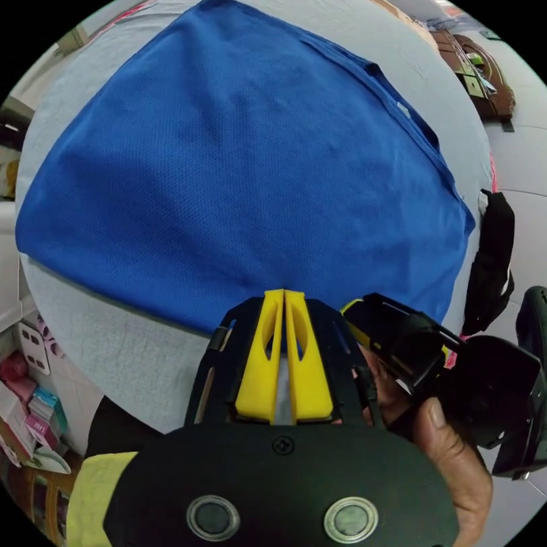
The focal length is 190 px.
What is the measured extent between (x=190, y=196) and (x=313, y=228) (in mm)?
109

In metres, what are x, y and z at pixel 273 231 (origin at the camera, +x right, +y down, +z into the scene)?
(0.000, -0.036, 0.162)

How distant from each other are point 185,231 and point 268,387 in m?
0.13

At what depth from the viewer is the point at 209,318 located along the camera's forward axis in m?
0.15

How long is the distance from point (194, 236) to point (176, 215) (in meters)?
0.02

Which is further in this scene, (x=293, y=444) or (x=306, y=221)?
(x=306, y=221)

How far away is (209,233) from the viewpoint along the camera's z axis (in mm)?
144

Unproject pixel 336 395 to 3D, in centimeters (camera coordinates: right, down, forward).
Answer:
(2.3, 4.4, 5.8)

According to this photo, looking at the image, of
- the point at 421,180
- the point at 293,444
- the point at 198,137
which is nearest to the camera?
the point at 293,444

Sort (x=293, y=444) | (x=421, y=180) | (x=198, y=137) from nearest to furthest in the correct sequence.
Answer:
(x=293, y=444) → (x=198, y=137) → (x=421, y=180)

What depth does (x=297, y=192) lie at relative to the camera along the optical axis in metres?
0.16

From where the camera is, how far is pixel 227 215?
14.7cm

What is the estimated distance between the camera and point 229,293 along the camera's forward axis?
0.518ft

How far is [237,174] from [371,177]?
5.73 inches

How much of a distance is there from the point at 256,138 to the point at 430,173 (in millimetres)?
272

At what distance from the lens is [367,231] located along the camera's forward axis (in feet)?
0.63

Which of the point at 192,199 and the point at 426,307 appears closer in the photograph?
the point at 192,199

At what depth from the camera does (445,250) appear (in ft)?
0.81

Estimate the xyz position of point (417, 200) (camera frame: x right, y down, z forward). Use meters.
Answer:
(0.200, -0.109, 0.211)

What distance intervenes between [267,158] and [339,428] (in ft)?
0.60

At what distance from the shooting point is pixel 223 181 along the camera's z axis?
0.14m

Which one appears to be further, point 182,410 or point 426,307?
point 426,307

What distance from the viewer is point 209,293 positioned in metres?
0.15
